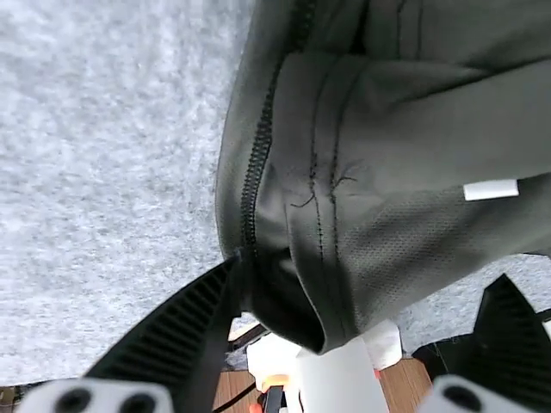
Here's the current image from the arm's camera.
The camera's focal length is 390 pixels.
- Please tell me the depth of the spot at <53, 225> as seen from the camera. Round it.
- approximately 6 in
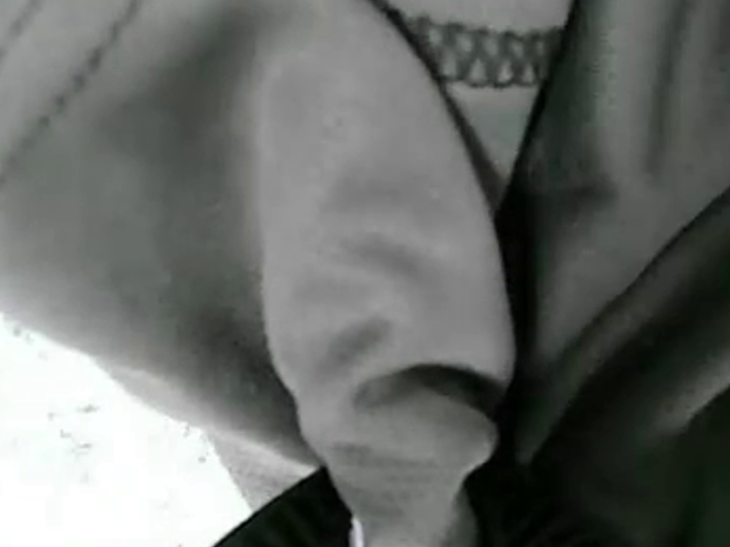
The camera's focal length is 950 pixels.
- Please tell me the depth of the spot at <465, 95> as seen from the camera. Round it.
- approximately 6 in
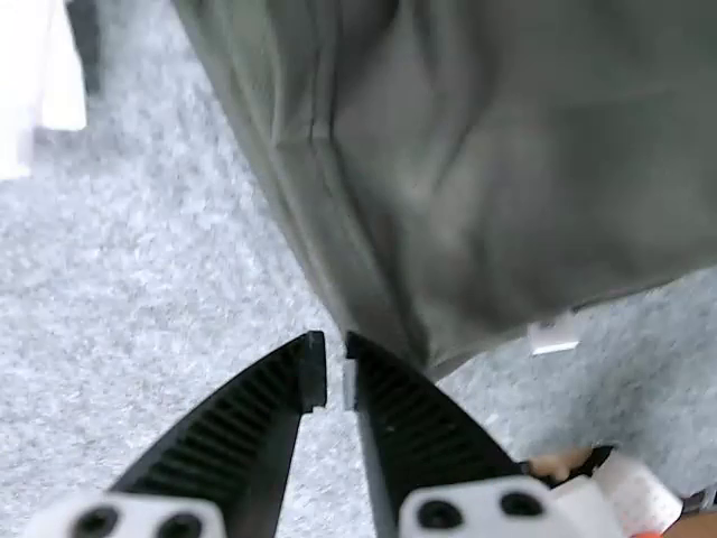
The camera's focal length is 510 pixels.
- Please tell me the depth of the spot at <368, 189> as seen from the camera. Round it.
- approximately 6 in
